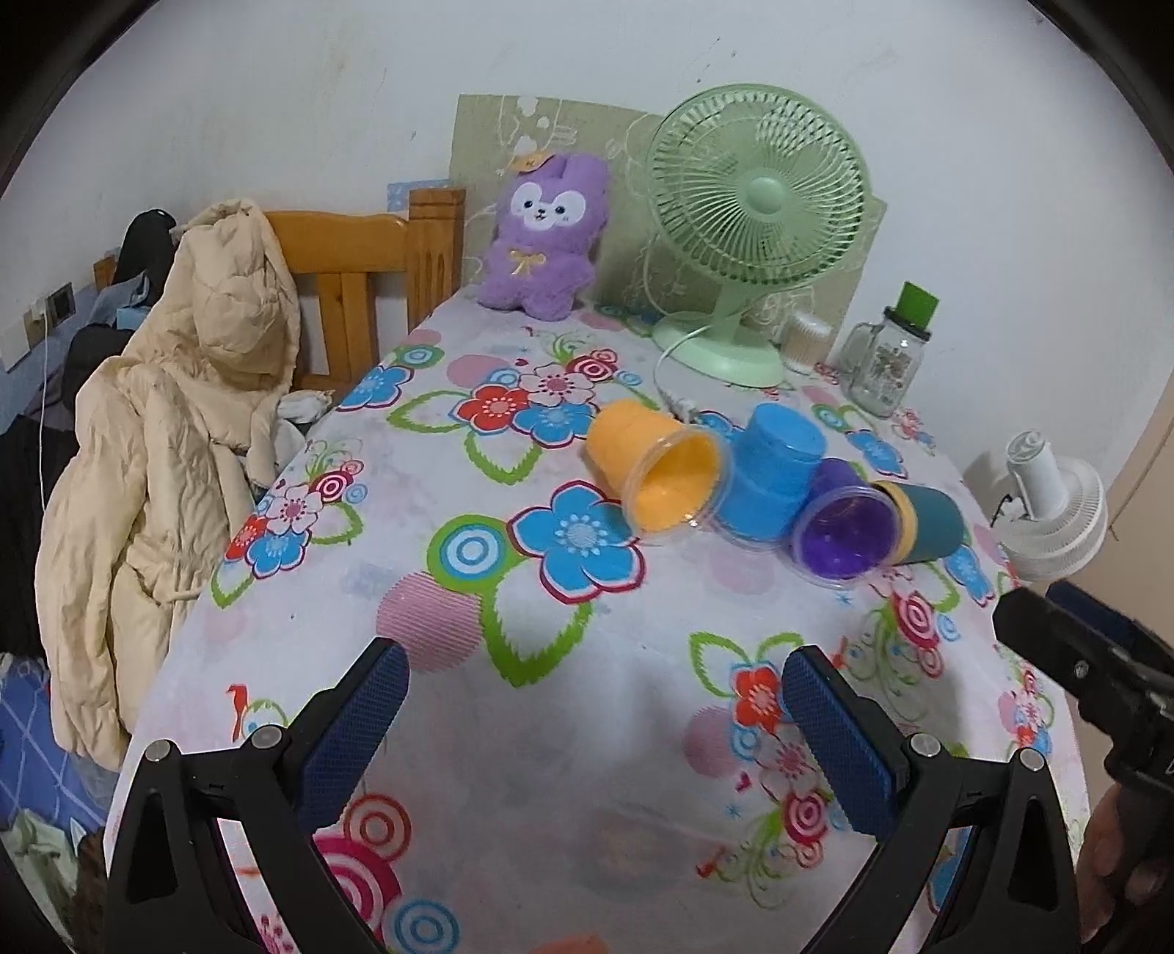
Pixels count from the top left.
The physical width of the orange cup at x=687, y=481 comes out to 7 centimetres.
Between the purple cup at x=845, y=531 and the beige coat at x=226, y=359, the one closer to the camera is the purple cup.
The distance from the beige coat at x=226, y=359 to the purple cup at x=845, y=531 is 72 centimetres.
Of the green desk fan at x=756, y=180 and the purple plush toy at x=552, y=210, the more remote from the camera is the purple plush toy.
